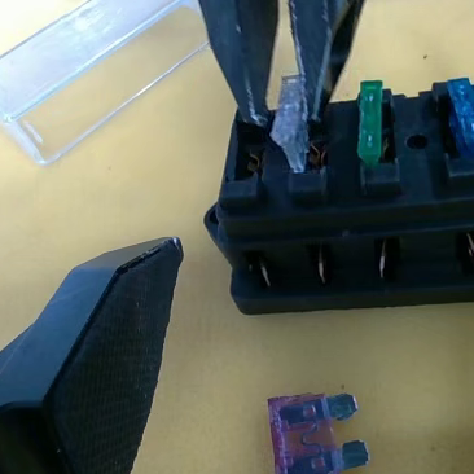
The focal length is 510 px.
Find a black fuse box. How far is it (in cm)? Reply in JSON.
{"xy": [428, 227], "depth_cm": 10.6}
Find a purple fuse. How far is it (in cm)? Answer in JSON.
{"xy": [310, 461], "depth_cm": 10.0}
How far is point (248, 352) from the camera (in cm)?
12.2
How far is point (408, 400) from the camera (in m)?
0.108
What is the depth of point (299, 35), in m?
0.102
